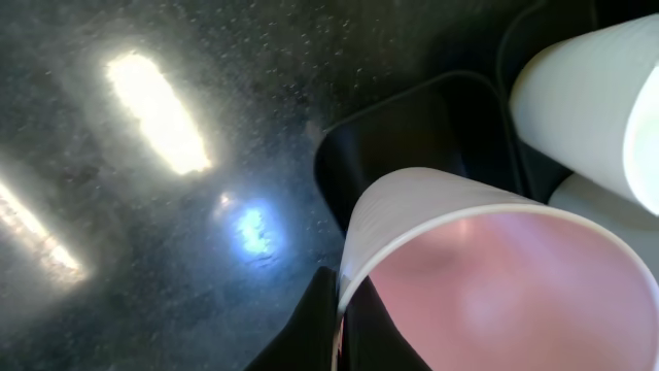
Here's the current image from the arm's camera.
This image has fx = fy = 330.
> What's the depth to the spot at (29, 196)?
0.178 meters
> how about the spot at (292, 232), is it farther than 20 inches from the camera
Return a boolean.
false
